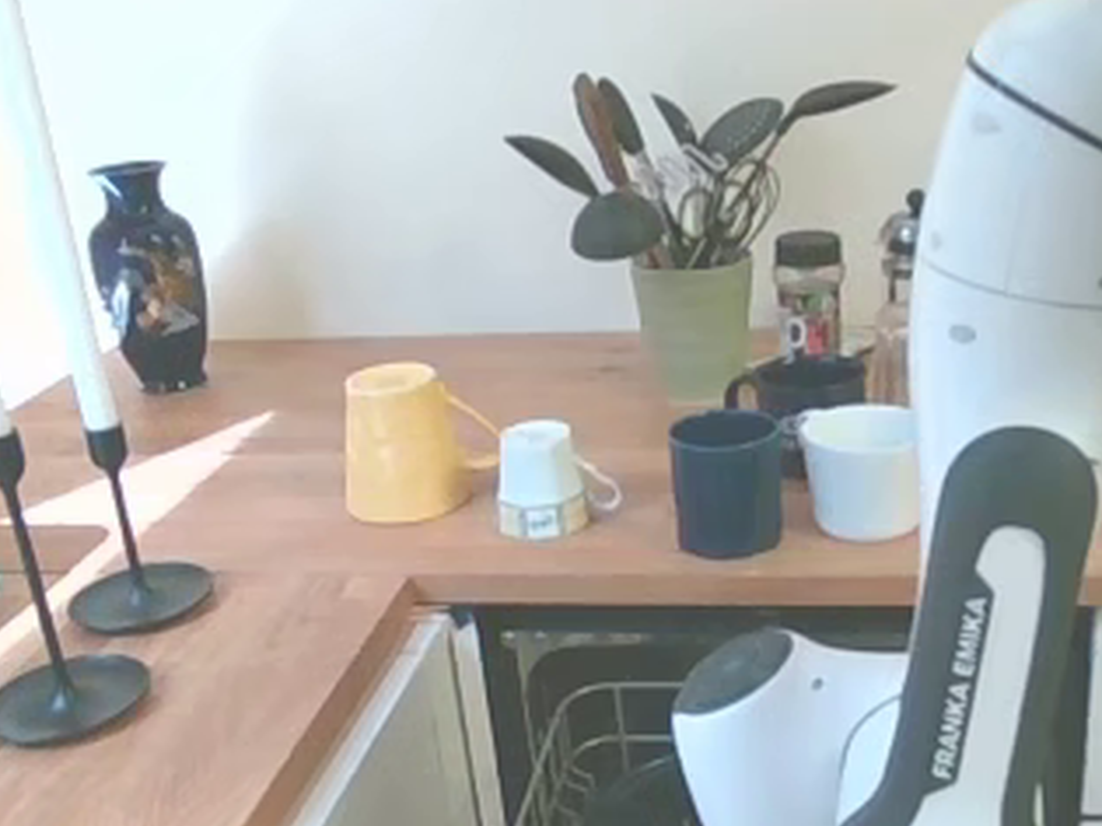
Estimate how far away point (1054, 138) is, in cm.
53.2
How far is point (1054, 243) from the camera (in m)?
0.542
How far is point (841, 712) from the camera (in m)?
0.692
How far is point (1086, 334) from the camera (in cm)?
55.9
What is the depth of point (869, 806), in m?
0.611
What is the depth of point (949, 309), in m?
0.580
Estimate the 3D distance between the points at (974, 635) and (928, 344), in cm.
12.5
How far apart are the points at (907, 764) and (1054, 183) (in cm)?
24.5
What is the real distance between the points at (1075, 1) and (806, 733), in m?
0.354
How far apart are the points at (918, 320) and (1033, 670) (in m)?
0.157
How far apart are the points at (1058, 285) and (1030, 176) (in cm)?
4.4
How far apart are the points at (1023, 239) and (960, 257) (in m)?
0.029
